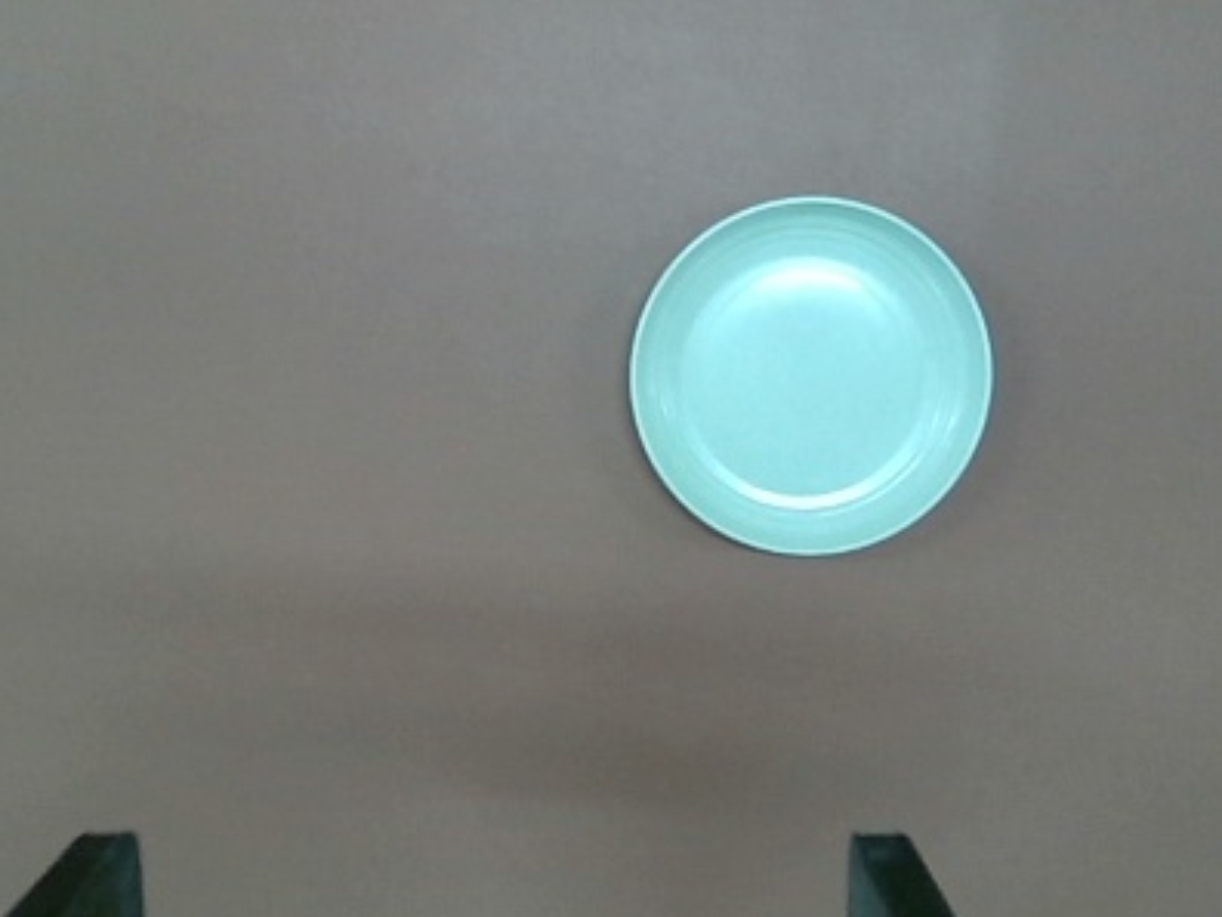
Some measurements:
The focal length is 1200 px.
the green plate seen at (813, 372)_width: 19.9 cm.
